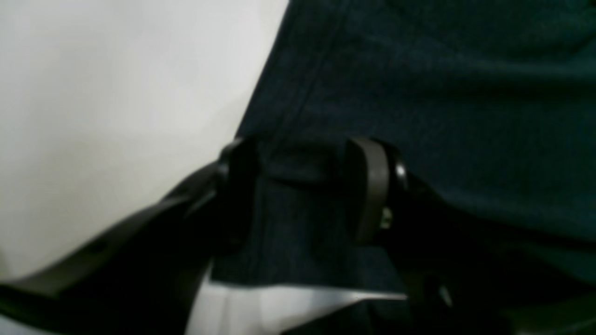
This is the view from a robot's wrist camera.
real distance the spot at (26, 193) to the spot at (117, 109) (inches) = 2
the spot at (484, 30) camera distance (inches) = 6
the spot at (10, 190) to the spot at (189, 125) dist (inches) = 3
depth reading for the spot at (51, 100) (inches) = 4
